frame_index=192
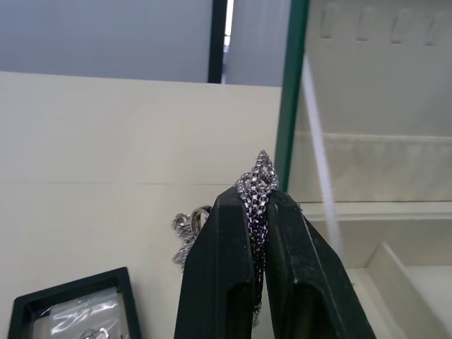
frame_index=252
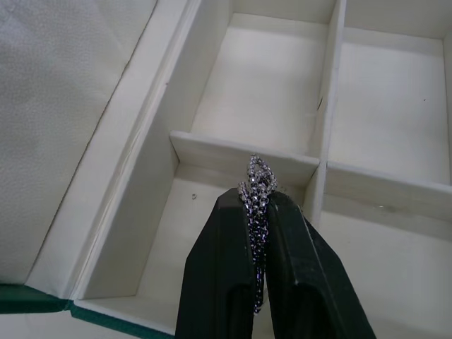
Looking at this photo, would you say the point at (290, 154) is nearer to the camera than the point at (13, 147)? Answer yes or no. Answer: no
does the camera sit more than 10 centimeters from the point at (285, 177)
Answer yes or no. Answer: yes
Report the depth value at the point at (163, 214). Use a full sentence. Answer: The distance from the camera to the point at (163, 214) is 15.7 centimeters.
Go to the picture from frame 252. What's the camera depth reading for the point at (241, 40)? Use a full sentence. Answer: The point at (241, 40) lies at roughly 20.0 centimeters from the camera.
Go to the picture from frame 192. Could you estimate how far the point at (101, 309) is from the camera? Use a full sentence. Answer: Looking through the camera, the point at (101, 309) is about 19.3 centimeters away.
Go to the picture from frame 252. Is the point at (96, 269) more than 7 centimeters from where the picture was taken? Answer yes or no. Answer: yes
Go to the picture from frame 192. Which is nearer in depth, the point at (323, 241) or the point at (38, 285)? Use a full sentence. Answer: Comparing the point at (323, 241) and the point at (38, 285), the smaller distance from the camera belongs to the point at (323, 241).
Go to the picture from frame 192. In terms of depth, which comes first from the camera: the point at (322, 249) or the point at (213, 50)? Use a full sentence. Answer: The nearer to the camera, of the point at (322, 249) and the point at (213, 50), is the point at (322, 249).
